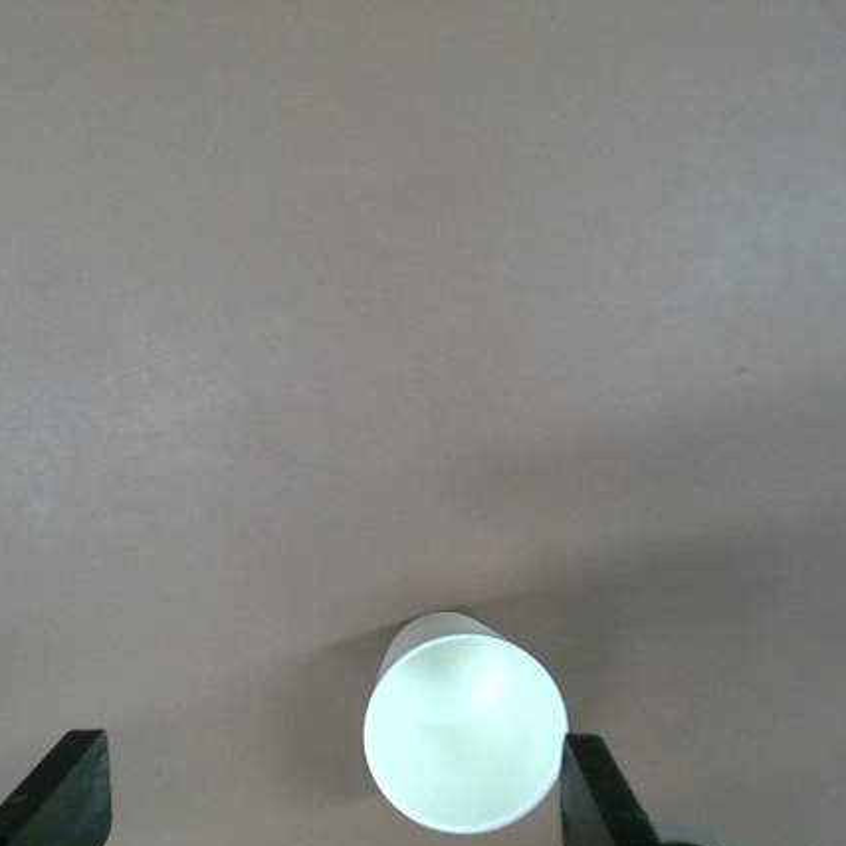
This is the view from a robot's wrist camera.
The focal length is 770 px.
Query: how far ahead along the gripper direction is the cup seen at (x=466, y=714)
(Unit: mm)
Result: 199 mm
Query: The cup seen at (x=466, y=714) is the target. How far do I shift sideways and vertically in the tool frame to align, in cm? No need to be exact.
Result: 5 cm right, 7 cm down
